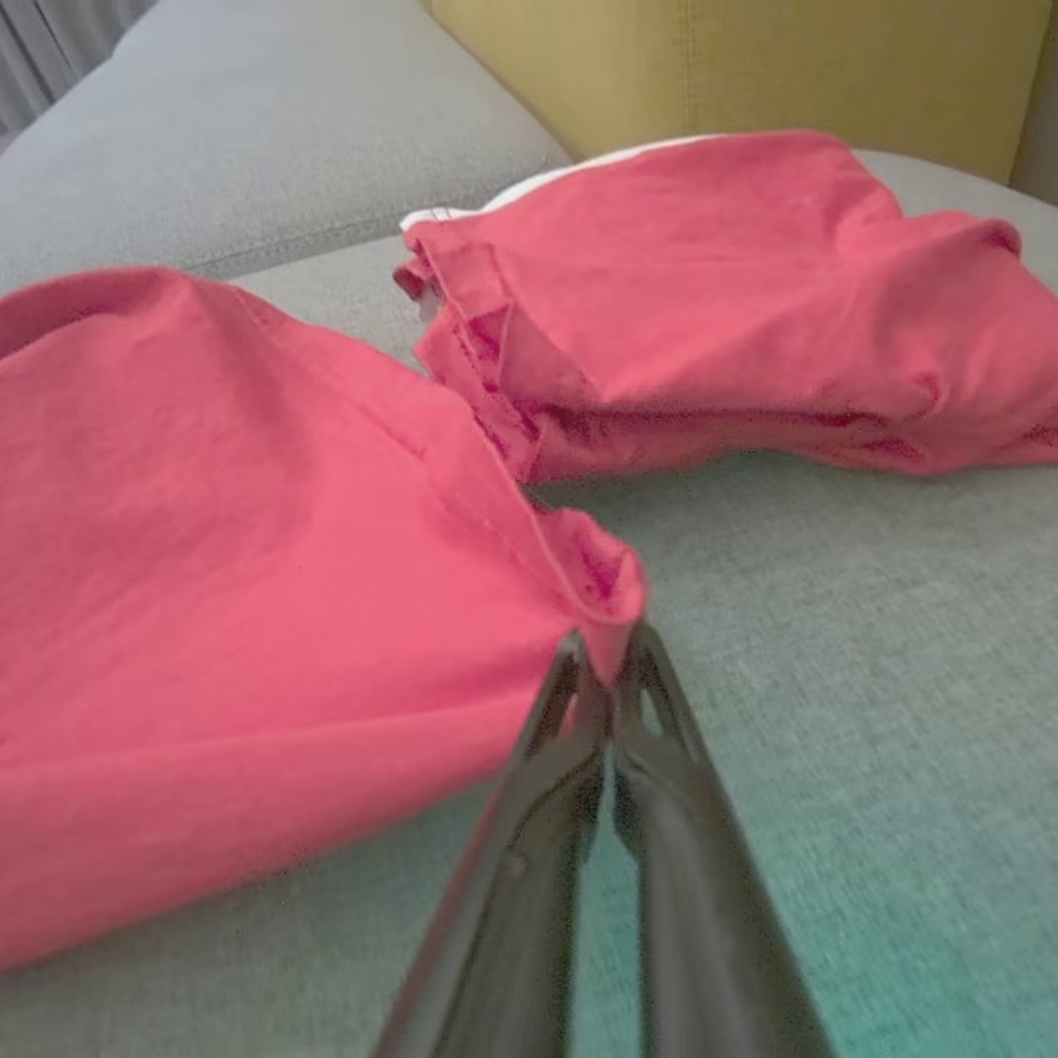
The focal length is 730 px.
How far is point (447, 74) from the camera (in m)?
0.674
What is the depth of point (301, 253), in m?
0.483
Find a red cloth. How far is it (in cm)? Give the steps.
Pixel: (707, 306)
Opposite edges: (440, 309), (1057, 300)
Span in the image = √((1057 − 440)² + (309 − 300)²) = 617 px
Physical span ≈ 15.4 cm
Depth = focal length × physical span ÷ span in the image = 730 × 15.4 ÷ 617 = 18.2 cm
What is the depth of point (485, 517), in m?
0.139
